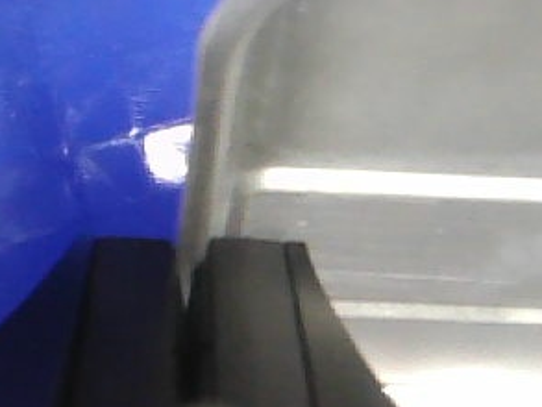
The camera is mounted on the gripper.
Query: need distance the point at column 367, row 226 to the point at column 298, row 293
Answer in mm.
Result: Just about 39mm.
Query: need distance the silver tray at column 487, row 259 to the point at column 2, row 258
Answer in mm.
Result: Just about 192mm.
Query: need distance the point at column 30, row 17 to the point at column 117, row 263
Answer in mm.
Result: Just about 217mm.
Query: need distance the point at column 354, row 400 to the point at column 378, row 130
Answer in mm.
Result: Just about 50mm.
